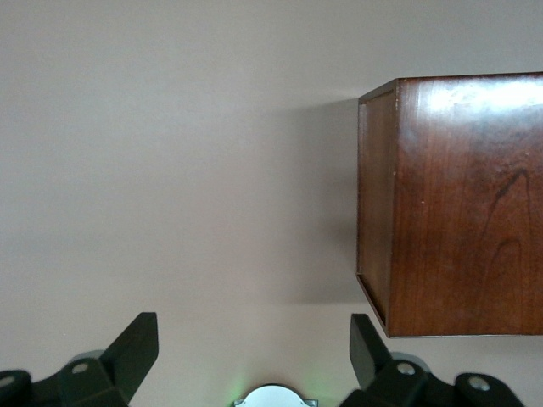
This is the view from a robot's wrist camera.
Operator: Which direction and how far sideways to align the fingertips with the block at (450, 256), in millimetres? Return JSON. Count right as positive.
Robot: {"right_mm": 241}
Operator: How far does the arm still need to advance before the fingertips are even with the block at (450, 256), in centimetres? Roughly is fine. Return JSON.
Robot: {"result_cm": 26}
